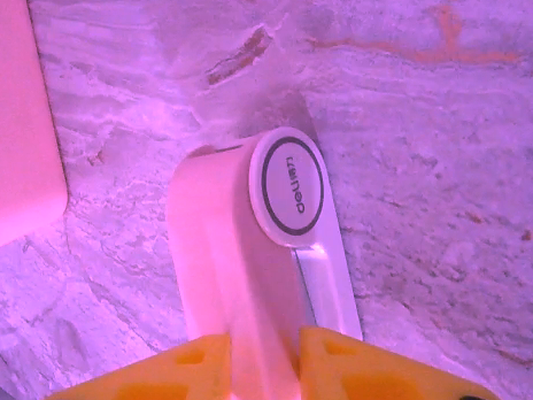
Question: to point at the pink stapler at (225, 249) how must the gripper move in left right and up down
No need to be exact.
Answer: Shift it 0.01 metres left and 0.02 metres up.

